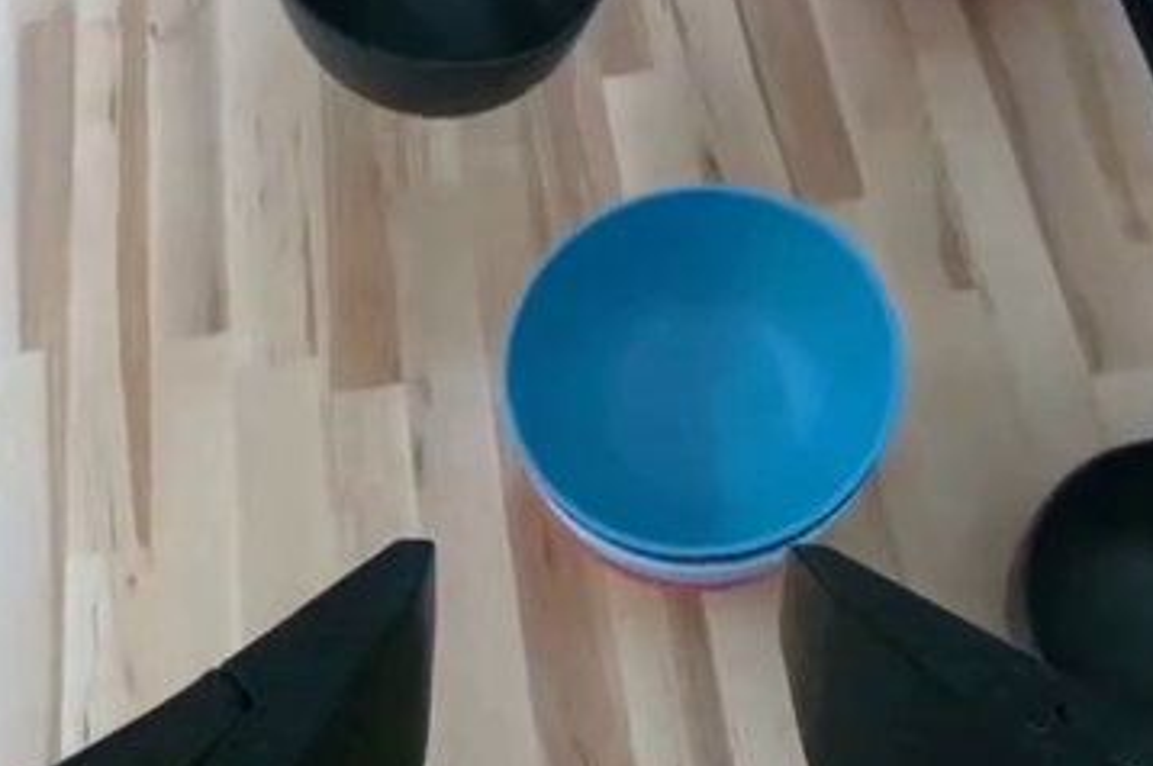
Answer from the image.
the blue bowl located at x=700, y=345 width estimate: 15 cm
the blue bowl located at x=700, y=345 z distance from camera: 45 cm
